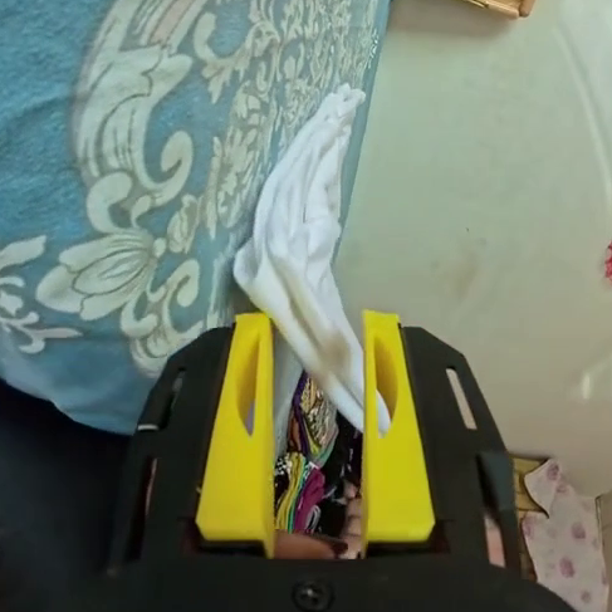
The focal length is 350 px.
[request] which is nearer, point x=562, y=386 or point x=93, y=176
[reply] The closer one is point x=93, y=176.
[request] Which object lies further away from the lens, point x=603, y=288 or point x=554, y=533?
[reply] Point x=554, y=533, it's more distant.
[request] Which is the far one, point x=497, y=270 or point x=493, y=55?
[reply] Point x=497, y=270 is the farther one.
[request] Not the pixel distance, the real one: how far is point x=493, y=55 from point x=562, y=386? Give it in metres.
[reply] Approximately 1.79 meters.
